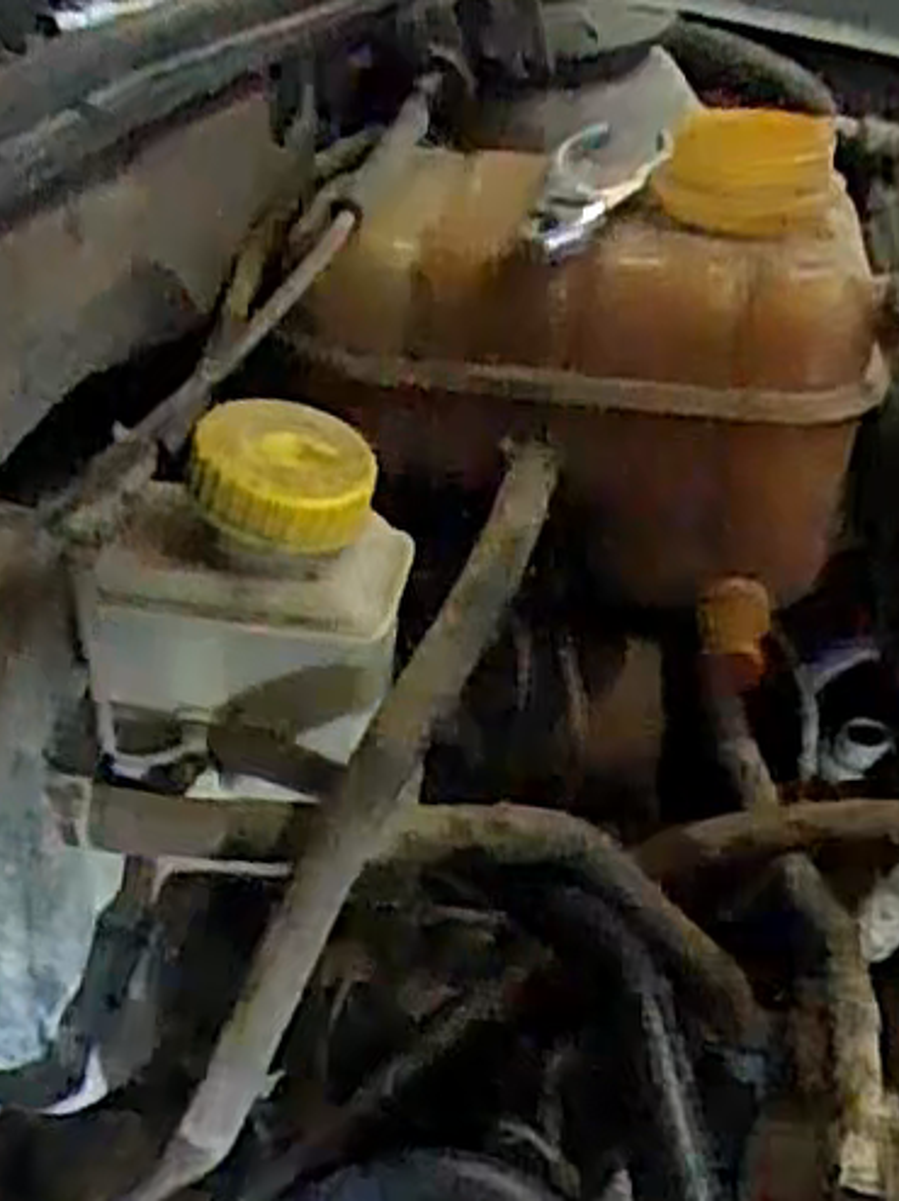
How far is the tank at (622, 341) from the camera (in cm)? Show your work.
Endpoints: (294, 348), (881, 348)
Actual span ≈ 20.5 cm
Apparent span = 881 - 294 = 587 px
Focal length ≈ 1490 px
Distance from the camera = focal length × actual span / apparent span = 1490 × 20.5 / 587 = 52.0 cm
